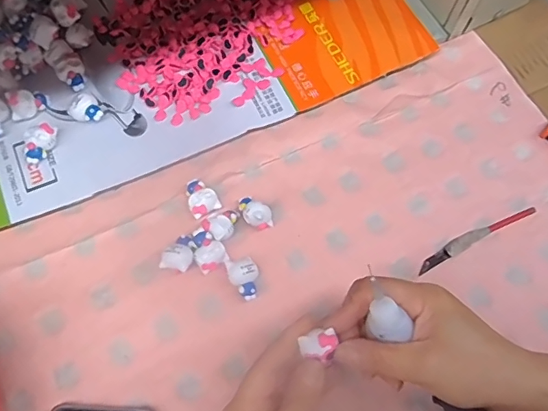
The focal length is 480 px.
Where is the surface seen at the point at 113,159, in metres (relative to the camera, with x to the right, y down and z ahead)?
(-0.142, -0.041, 0.421)

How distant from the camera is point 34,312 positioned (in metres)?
0.377

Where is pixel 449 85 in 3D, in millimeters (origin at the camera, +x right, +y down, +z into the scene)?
(174, -119, 484)

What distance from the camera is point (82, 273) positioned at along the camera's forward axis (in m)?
0.393

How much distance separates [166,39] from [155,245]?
8.08 inches

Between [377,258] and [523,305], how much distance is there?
124mm

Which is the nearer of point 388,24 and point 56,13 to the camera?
point 56,13

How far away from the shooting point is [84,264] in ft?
1.297

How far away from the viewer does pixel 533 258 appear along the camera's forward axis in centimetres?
41.7

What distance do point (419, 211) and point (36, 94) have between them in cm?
35.9

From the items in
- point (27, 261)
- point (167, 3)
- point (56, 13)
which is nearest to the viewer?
point (27, 261)

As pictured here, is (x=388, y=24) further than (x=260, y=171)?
Yes

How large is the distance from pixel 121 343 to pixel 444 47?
1.381 ft

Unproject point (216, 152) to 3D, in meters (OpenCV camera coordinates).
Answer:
(-0.054, -0.049, 0.443)

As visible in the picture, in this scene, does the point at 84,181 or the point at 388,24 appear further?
the point at 388,24

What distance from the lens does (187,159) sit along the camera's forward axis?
1.397 feet

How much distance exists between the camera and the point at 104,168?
41.7 centimetres

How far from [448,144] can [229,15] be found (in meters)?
0.248

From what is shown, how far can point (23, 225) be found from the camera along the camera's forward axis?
0.401 m

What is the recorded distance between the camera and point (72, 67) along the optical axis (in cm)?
43.2

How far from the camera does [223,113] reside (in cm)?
44.2

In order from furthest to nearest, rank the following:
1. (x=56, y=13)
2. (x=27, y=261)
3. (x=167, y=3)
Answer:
(x=167, y=3)
(x=56, y=13)
(x=27, y=261)

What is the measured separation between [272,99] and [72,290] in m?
0.244
